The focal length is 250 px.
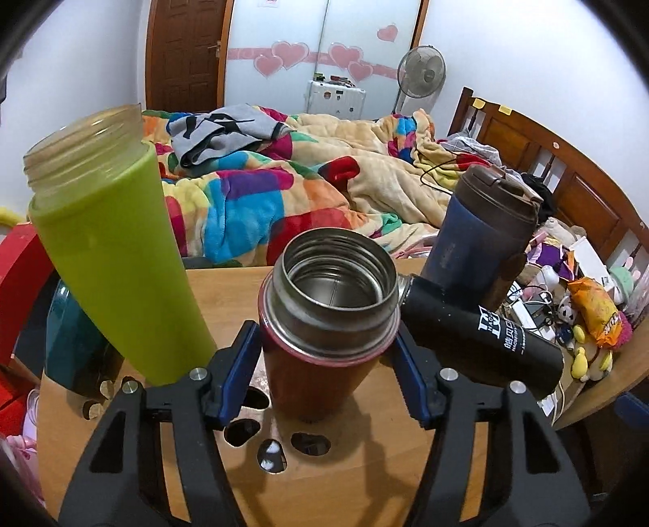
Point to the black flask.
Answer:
(482, 340)

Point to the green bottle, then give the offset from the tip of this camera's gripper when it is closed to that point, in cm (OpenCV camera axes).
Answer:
(117,258), offset (-7.2, -3.6, -6.6)

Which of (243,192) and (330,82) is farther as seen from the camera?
(330,82)

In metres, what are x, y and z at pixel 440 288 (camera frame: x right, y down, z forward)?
(0.095, 0.021, 0.189)

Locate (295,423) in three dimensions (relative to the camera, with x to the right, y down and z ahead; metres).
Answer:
(-0.021, 0.116, 0.151)

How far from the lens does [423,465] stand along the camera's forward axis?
0.132m

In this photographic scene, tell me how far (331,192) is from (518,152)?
1.151m

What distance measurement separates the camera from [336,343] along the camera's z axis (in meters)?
0.083

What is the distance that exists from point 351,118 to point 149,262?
174.1cm

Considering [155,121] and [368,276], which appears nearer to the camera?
[368,276]

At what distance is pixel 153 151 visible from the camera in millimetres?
71

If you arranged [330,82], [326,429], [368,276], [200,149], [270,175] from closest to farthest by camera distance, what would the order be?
[368,276]
[326,429]
[270,175]
[200,149]
[330,82]

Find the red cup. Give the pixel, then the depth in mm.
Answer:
[320, 324], 80 mm

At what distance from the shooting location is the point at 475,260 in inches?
7.10

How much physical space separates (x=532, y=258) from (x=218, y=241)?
2.917 feet

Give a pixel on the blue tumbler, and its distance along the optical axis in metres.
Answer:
[478, 243], 0.171 metres

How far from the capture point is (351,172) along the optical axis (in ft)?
1.766

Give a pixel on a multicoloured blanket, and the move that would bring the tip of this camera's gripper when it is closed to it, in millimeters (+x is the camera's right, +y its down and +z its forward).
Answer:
(259, 194), offset (-115, -153, 286)

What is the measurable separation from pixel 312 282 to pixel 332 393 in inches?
2.15

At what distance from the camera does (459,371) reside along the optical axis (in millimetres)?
175

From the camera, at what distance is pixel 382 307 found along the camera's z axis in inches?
3.31

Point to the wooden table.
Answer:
[348,478]

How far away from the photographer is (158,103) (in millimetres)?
1722
